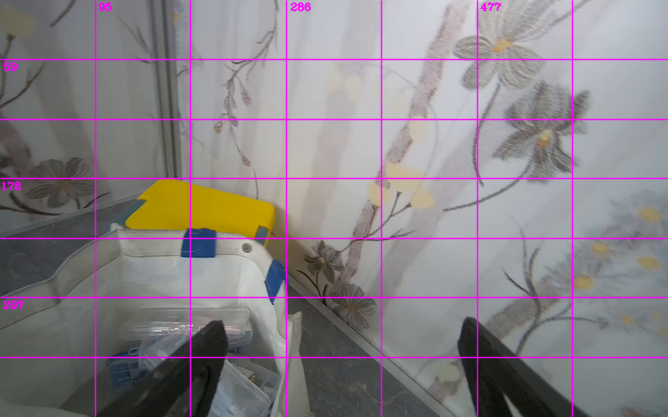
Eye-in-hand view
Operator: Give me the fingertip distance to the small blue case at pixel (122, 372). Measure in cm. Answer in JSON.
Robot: {"result_cm": 35.5}
